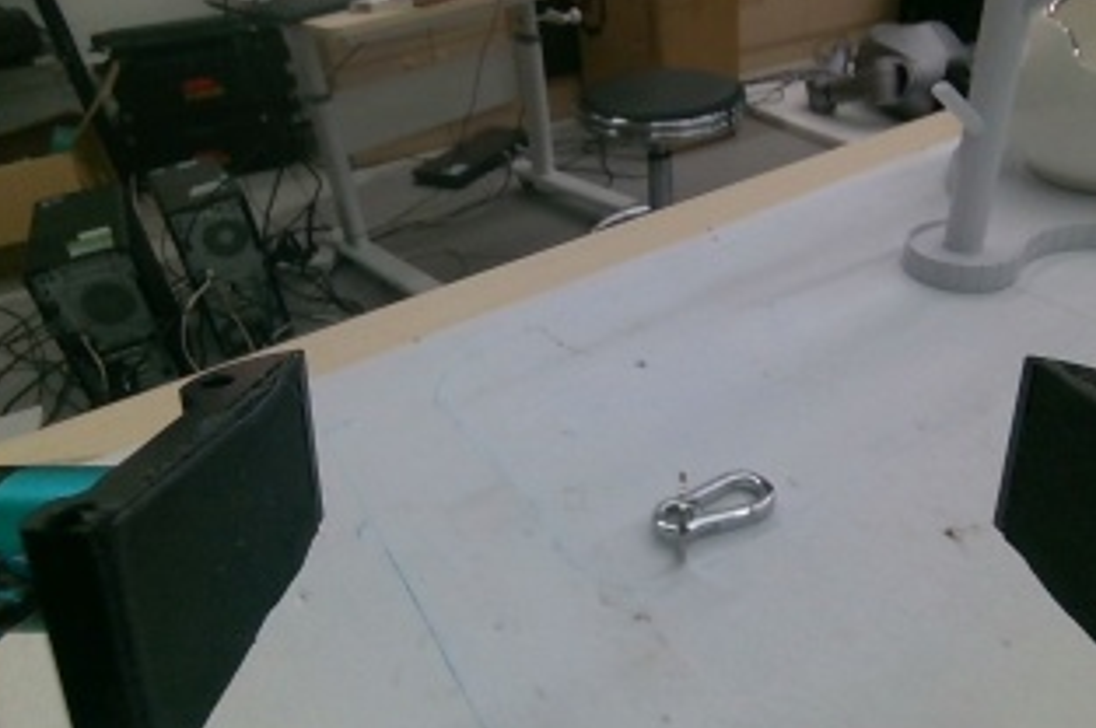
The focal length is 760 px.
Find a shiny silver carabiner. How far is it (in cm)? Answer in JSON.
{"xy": [681, 519], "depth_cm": 28.3}
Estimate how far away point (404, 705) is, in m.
0.23
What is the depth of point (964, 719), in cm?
21.5
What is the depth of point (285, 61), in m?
2.46
